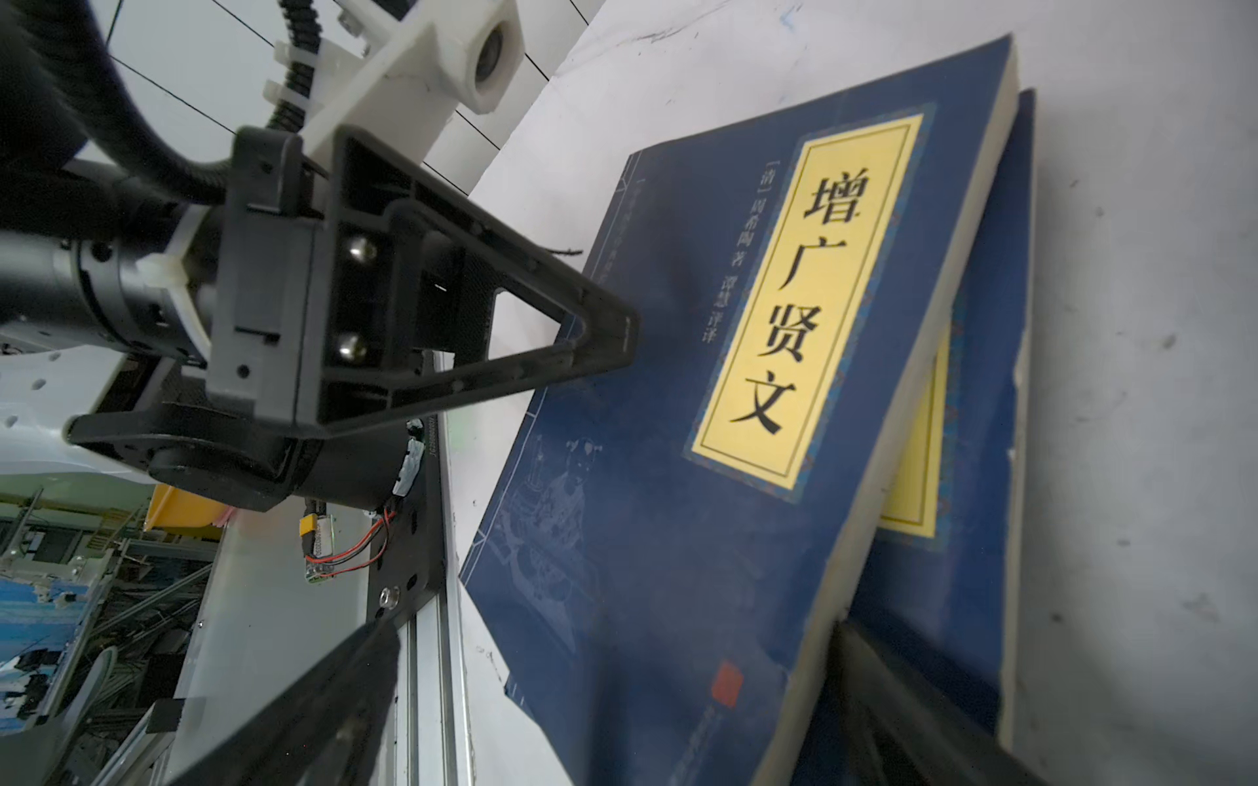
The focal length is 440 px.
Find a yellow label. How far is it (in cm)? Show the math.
Pixel: (766, 402)
Opposite edges: (741, 471), (866, 127)
Size in the image = √((866 − 741)² + (471 − 127)²) = 366 px
Physical size ≈ 9.0 cm
Depth = focal length × physical size / size in the image = 440 × 9.0 / 366 = 10.8 cm
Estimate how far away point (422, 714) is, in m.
0.22
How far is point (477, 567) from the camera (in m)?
0.17
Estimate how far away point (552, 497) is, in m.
0.15
